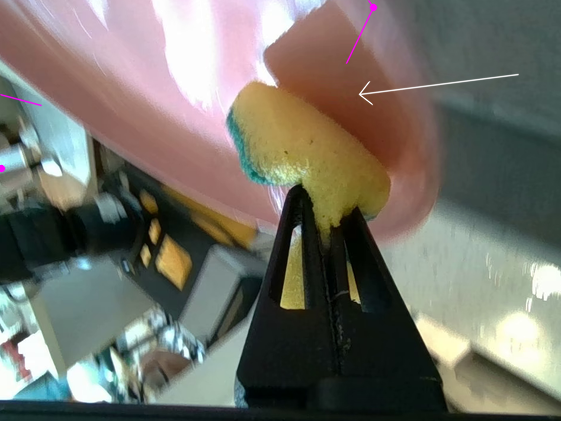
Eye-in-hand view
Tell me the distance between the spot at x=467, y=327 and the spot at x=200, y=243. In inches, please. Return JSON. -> {"value_in": 12.8}
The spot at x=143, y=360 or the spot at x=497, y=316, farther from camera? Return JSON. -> {"value": "spot at x=143, y=360"}
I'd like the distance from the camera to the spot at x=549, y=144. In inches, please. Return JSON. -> {"value_in": 8.4}
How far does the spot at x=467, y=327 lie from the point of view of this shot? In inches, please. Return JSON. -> {"value_in": 11.5}
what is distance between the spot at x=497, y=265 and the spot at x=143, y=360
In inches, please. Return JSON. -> {"value_in": 80.3}
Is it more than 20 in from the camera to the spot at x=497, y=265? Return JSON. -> {"value": false}
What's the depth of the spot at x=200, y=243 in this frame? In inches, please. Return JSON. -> {"value_in": 19.5}
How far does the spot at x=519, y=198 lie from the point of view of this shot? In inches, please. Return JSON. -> {"value_in": 9.3}
